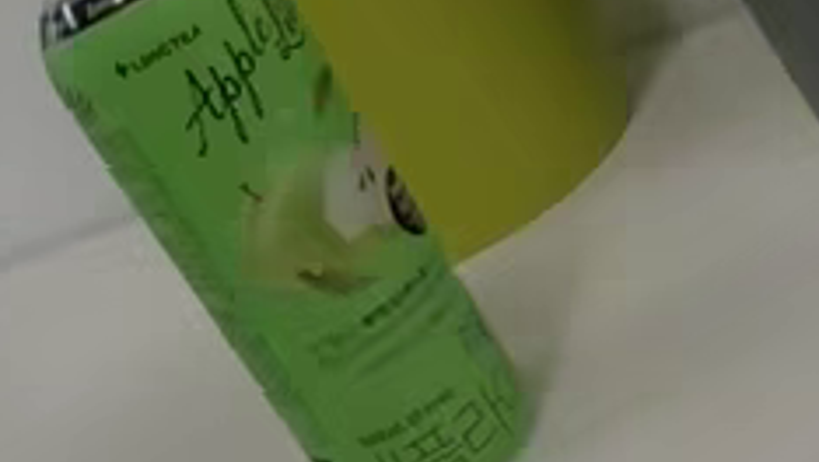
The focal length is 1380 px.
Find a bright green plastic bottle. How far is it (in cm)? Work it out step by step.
Location: (201, 85)
Edge pixels: (152, 226), (344, 98)
Span in the image = √((344 - 152)² + (226 - 98)²) = 231 px
Real span ≈ 5.9 cm
Distance = focal length × real span / span in the image = 1380 × 5.9 / 231 = 35.2 cm
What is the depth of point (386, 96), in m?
0.509
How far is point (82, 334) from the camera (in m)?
0.680
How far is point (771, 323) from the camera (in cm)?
39.1
